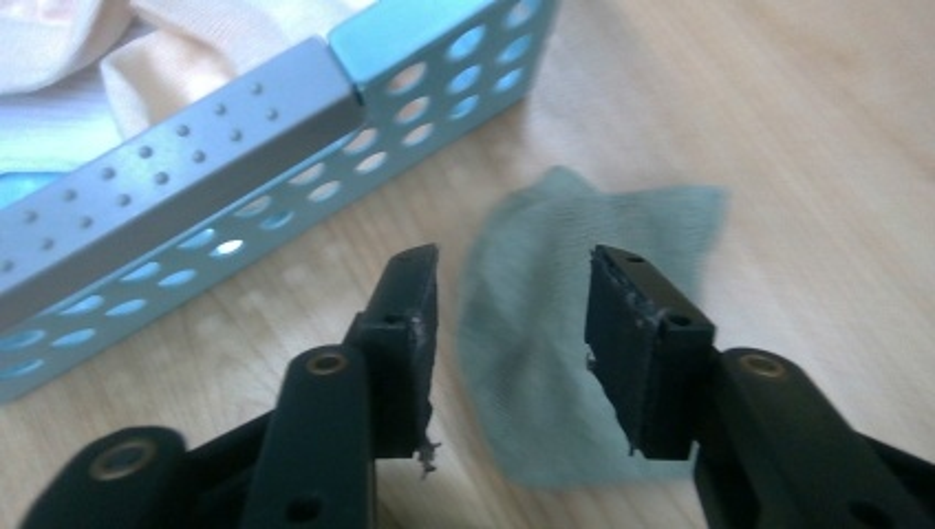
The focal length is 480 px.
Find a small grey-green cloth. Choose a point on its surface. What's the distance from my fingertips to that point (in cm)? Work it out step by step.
Where the fingertips would meet: at (504, 292), depth ~ 11.2 cm
Small grey-green cloth: at (556, 439), depth ~ 13.9 cm
Forward = object depth - fingertip depth = 13.9 - 11.2 = 2.7 cm
Right of the fingertips ~ 1.7 cm
Down from the fingertips ~ 4.5 cm
Total distance = sqrt(forward**2 + right**2 + down**2) = sqrt(2.7**2 + 1.7**2 + 4.5**2) = 5.5 cm
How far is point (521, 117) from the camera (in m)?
0.158
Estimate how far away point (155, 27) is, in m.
0.148
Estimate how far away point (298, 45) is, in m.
0.071
